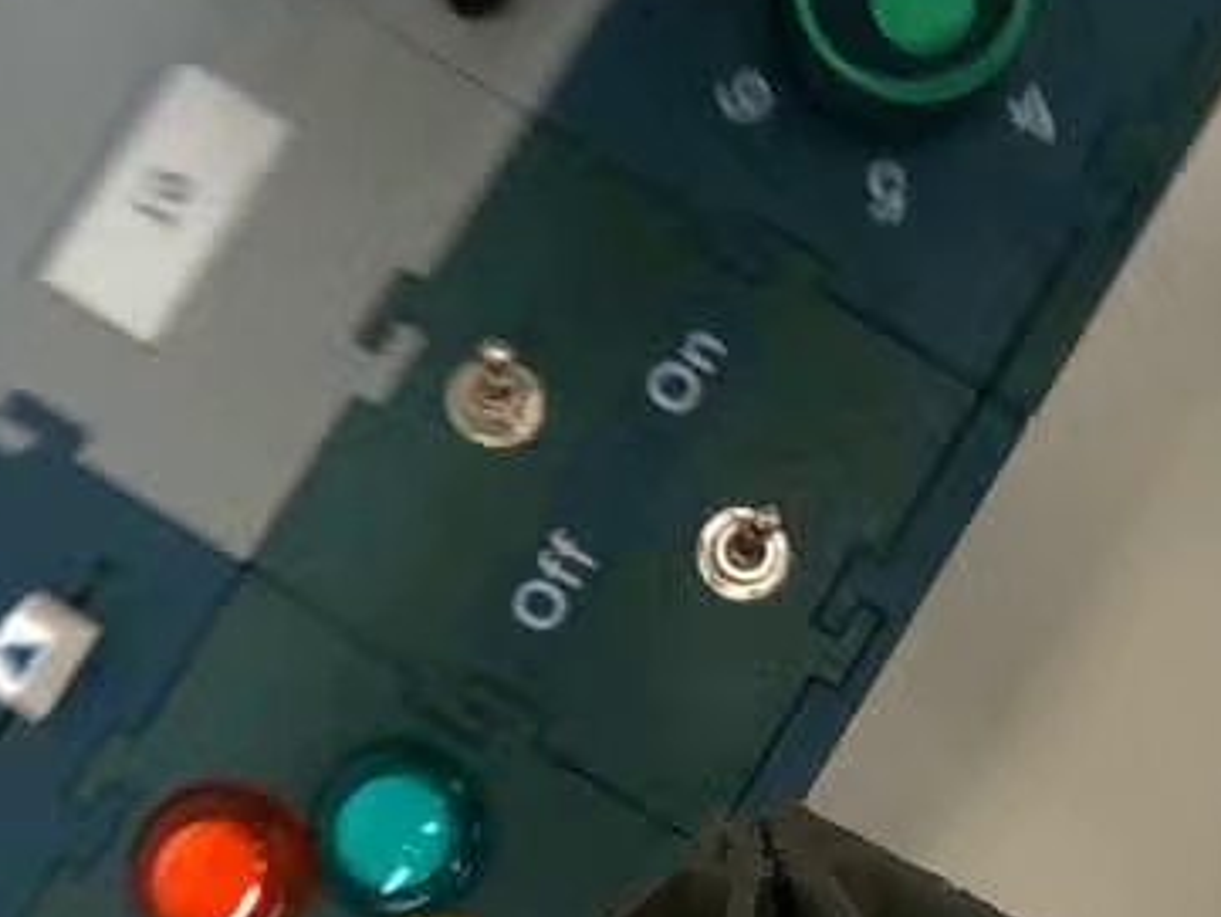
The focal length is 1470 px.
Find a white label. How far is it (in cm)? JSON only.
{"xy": [164, 201], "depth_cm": 27.3}
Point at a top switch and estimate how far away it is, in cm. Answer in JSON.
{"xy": [495, 397], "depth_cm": 27.2}
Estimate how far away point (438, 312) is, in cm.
27.3
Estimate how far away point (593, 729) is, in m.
0.271
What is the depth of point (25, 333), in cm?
27.1
